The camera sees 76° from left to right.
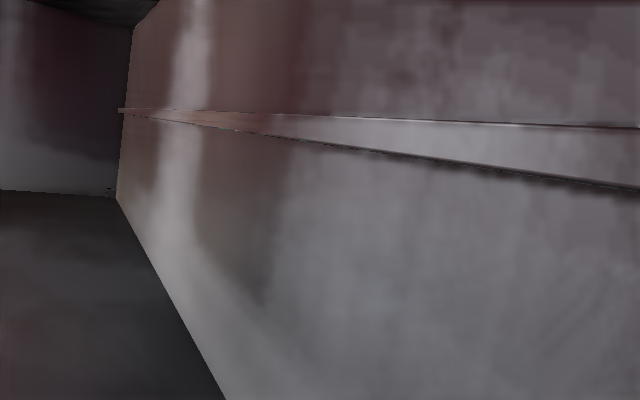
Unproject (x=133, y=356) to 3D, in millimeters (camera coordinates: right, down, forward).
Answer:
(-228, 191, 499)

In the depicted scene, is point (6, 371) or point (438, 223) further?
point (6, 371)

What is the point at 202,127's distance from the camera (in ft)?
1.968

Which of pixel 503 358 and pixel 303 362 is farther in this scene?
pixel 303 362

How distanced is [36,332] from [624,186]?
62.0cm

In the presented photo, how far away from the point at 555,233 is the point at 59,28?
1.512 m

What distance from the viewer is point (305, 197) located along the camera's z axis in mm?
337

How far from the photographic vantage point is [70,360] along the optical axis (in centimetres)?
47.1

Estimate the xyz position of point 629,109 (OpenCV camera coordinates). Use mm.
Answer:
(112, -33, 148)

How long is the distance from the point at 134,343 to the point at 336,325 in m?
0.361

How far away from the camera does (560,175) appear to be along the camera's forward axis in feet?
0.484

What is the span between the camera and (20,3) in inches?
47.15

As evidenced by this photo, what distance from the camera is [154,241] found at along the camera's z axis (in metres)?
0.825

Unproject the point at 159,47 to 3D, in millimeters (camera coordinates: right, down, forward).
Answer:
(-367, -349, 934)

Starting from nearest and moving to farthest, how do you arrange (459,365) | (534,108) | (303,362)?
1. (534,108)
2. (459,365)
3. (303,362)

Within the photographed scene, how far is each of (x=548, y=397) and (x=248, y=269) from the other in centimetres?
30.7

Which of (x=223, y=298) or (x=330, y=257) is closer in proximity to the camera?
(x=330, y=257)

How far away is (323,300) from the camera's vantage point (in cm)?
30.4

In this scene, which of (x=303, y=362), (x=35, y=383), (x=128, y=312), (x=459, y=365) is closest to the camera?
(x=459, y=365)

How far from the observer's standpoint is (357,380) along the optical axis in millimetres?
264

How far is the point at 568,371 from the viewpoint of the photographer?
0.521 feet

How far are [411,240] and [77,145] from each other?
4.625 ft

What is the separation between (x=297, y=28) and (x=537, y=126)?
10.63 inches
